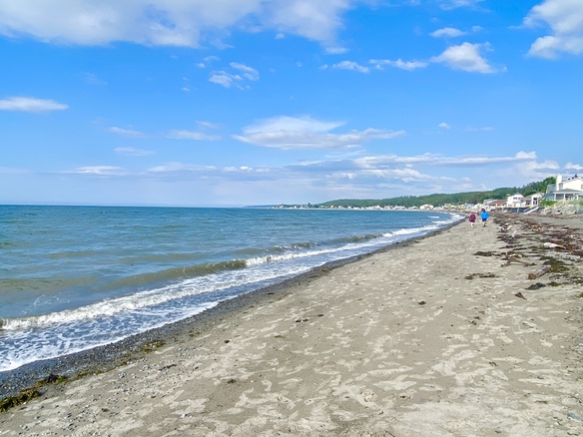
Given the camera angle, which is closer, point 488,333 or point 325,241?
point 488,333

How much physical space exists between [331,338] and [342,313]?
1834 mm

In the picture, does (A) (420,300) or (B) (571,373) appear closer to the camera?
(B) (571,373)

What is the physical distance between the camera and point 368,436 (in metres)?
3.71

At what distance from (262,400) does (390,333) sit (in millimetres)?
3200

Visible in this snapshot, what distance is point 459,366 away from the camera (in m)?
5.21

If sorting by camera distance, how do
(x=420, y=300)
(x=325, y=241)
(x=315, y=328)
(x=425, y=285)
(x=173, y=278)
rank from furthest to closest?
(x=325, y=241) → (x=173, y=278) → (x=425, y=285) → (x=420, y=300) → (x=315, y=328)

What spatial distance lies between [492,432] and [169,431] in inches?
138

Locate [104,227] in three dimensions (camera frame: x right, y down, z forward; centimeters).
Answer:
(-2167, 113, 4116)

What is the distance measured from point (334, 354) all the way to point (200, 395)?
231 centimetres

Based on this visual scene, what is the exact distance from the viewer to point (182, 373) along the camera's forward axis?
576 cm

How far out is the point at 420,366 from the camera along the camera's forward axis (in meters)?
5.31

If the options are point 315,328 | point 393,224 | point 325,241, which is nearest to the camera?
point 315,328

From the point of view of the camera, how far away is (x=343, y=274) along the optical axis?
48.0ft

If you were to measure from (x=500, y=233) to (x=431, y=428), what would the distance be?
1155 inches

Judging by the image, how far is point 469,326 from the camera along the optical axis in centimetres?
692

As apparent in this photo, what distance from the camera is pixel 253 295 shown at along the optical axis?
1211 cm

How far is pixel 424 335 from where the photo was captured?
6.61 metres

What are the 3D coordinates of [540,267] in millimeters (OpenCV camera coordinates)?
(8424, 1681, 12158)

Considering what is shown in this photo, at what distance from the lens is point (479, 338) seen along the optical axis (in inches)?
247

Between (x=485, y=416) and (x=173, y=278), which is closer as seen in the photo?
(x=485, y=416)

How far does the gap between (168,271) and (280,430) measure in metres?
13.5

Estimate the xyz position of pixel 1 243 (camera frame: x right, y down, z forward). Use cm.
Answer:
(-1998, 177, 2444)
